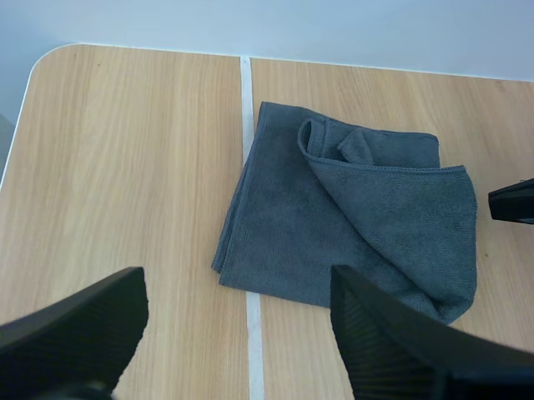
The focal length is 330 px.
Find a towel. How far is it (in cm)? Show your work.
Pixel: (332, 192)
Edge pixels: (235, 191), (474, 241)
Span in the image = sqrt((474 - 235)**2 + (241 - 191)**2) = 244 px
Actual span ~ 22.2 cm
Distance = focal length * actual span / span in the image = 330 * 22.2 / 244 = 30.0 cm
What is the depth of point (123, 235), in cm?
28.2
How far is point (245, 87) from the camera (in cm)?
35.6
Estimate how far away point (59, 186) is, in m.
0.288
